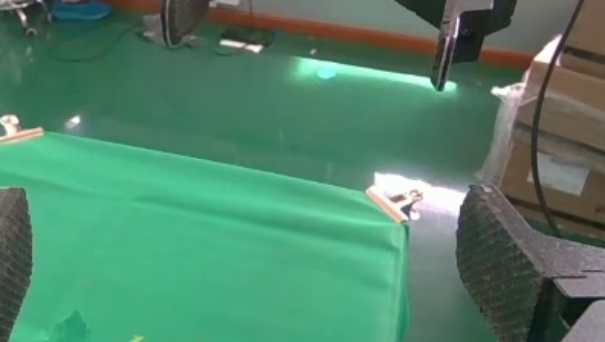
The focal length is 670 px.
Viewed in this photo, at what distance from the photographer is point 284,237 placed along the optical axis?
95.5 cm

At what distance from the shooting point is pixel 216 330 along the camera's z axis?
784 millimetres

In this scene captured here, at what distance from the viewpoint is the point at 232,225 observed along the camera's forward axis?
966 mm

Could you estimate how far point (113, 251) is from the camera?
0.878 m
